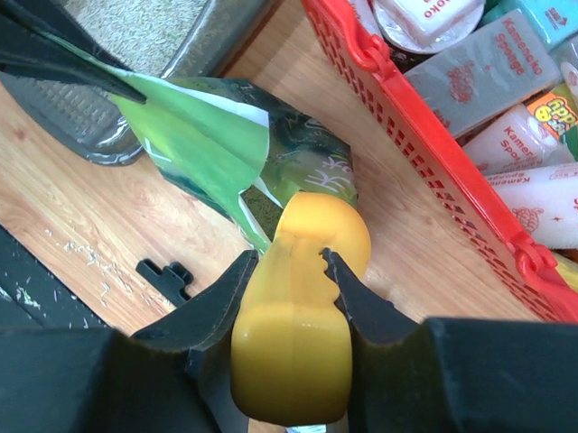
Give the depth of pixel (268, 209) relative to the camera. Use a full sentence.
From where the picture was taken, pixel (268, 209) is about 26.1 cm away.

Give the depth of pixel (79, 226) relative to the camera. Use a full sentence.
From where the picture was taken, pixel (79, 226) is about 51.9 cm away.

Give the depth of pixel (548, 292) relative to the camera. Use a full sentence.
From where the picture was taken, pixel (548, 292) is about 21.7 cm away.

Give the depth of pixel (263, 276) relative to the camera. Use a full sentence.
From where the picture was taken, pixel (263, 276) is about 10.5 cm away.

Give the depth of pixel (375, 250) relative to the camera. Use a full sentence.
From where the picture was taken, pixel (375, 250) is about 46.9 cm away.

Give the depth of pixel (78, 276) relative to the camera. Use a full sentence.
From where the picture was taken, pixel (78, 276) is about 51.9 cm away.

